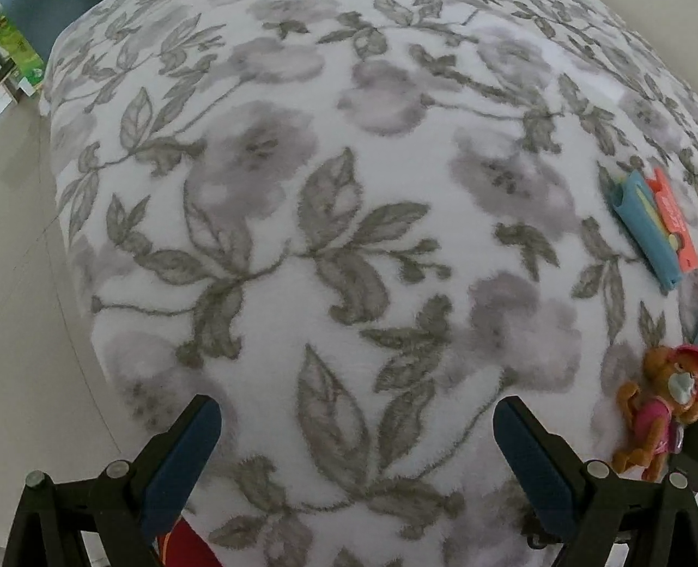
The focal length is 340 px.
please estimate depth for the spot at (x=93, y=127)
(Unit: centimetres) Format: JSON -> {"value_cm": 16.5}
Can you tell how far the spot at (x=522, y=334) is from the camera, in centimetres? Format: JSON -> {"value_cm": 13.1}
In terms of distance from the camera, by what margin does the spot at (x=101, y=262) exceed the spot at (x=462, y=528), in centimetres? Format: JSON -> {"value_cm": 3.0}
Tell me how far it is between the spot at (x=93, y=127) and the spot at (x=522, y=334). (Unit: centimetres) Format: JSON -> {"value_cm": 28.9}
Are the camera and the spot at (x=251, y=136) separated by more than 8.5 cm? Format: JSON -> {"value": true}
How far away from the viewer does the spot at (x=168, y=74) sit, in centimetres? Format: JSON -> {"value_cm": 17.4}
Can you tell how far the spot at (x=382, y=235) is from the camera, in centimetres? Format: JSON -> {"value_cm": 14.2}
What's the straight distance from the spot at (x=382, y=235) over to the spot at (x=168, y=74), in centimetres? Format: JSON -> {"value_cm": 19.1}
